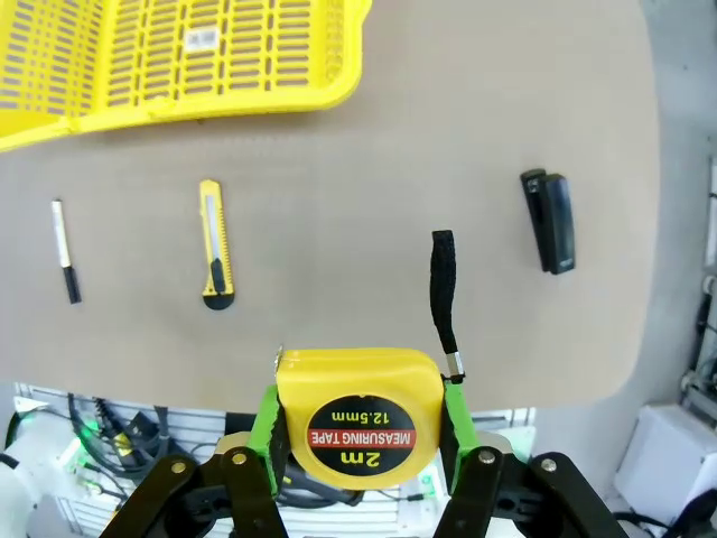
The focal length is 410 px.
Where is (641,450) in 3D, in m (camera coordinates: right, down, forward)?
(1.351, 0.810, 1.490)

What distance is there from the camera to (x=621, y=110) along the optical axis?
16.45 inches

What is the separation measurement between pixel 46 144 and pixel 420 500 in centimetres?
82.1

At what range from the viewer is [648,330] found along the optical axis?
1472 mm

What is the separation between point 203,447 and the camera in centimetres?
65.5

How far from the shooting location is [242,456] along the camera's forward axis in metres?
0.097

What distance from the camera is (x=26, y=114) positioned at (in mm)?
279

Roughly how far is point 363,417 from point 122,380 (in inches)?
18.83

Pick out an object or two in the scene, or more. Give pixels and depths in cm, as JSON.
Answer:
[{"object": "tape measure", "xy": [360, 432], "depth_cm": 12.5}]

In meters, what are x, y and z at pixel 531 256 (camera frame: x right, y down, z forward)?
(0.205, -0.029, 0.453)

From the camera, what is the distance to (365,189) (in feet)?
1.417

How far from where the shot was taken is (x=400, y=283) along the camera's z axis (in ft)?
1.491

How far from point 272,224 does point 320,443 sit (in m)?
0.340

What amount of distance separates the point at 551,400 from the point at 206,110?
51.9 centimetres

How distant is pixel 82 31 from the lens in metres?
0.326

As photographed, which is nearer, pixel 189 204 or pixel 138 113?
pixel 138 113

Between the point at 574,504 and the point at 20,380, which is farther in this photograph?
the point at 20,380

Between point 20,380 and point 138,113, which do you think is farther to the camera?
point 20,380
